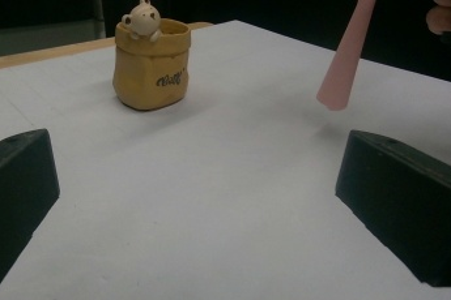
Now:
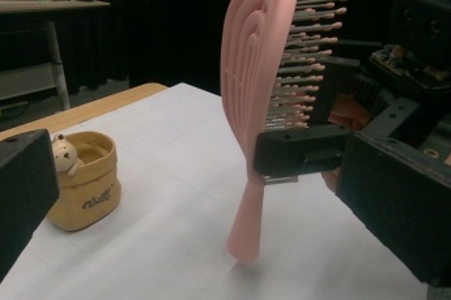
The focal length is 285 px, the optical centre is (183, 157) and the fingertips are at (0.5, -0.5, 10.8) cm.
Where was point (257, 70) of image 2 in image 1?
out of view
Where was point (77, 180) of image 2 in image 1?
[157, 50]
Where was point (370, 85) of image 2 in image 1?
out of view
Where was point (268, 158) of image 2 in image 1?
out of view
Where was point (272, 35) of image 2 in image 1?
out of view
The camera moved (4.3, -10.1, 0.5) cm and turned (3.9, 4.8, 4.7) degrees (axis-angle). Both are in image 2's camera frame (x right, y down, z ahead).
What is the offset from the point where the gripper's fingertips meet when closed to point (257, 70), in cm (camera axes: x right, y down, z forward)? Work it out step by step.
Same point in image 1: out of view, so can't triangulate
Estimated depth ≈ 11.9 cm
Right of the camera = (x - centre x) × depth / focal length = (257 - 183) × 11.9 / 285 = 3.1 cm
Down from the camera = (y - centre y) × depth / focal length = (70 - 157) × 11.9 / 285 = -3.6 cm
From the fingertips = (right, down, depth) - fingertips = (3.1, -3.6, 11.9) - (0.5, -0.5, 10.8) = (2.6, -3.1, 1.1) cm
Would the fingertips close on that exact spot? no
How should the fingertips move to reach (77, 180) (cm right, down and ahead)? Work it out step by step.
Same point in image 1: (157, 50)
Lens distortion: small
Corrected for the turn = (157, 50) rotated by (-3.9, -4.8, -4.7) degrees = (126, 74)
Shift in y = 74 - 180 = -106 px
Pixels from centre = 74 - 157 = -83 px
Depth = (focal length × move down - pixels from centre × move ahead) / shift = (285 × (-10.1) - (-83) × 0.5) / (-106) = (-2878.5 - (-41.5)) / (-106) = -2837 / (-106) = 26.8 cm
Right of the camera = (x - centre x) × depth / focal length = (77 - 183) × 26.8 / 285 = -10.0 cm
Down from the camera = (y - centre y) × depth / focal length = (180 - 157) × 26.8 / 285 = 2.2 cm
From the fingertips = (right, down, depth) - fingertips = (-10.0, 2.2, 26.8) - (0.5, -0.5, 10.8) = (-10.5, 2.7, 16.0) cm
Would the fingertips close on that exact spot? no
